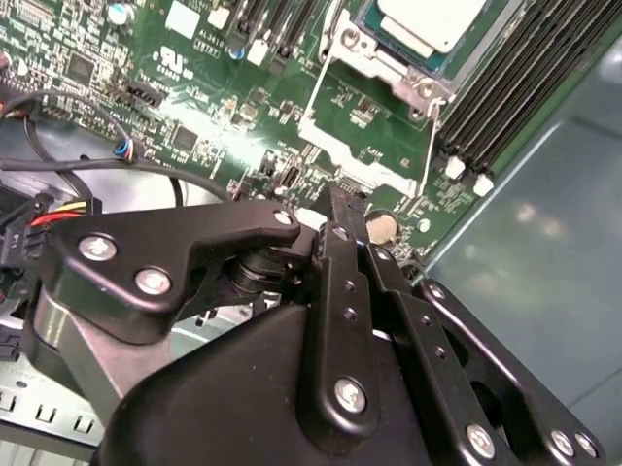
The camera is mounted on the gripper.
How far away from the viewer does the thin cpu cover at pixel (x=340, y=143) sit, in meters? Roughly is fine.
0.21 m.
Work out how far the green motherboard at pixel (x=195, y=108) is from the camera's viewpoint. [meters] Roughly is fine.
0.20 m.
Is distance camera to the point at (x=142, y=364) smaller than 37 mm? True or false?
False.
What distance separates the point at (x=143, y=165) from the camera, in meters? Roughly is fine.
0.21 m.
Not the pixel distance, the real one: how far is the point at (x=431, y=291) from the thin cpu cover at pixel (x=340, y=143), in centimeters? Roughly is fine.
11 cm.
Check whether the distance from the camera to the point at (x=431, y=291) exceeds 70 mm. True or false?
True.
